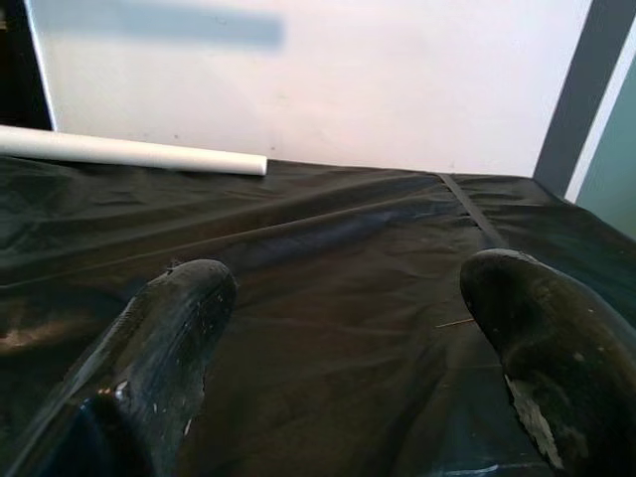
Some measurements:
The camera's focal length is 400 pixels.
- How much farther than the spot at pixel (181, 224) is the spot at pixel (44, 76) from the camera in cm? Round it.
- Roughly 26 cm.
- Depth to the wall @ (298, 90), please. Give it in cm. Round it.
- Roughly 64 cm.
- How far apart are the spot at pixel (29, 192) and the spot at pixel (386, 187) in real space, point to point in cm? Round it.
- Roughly 40 cm.
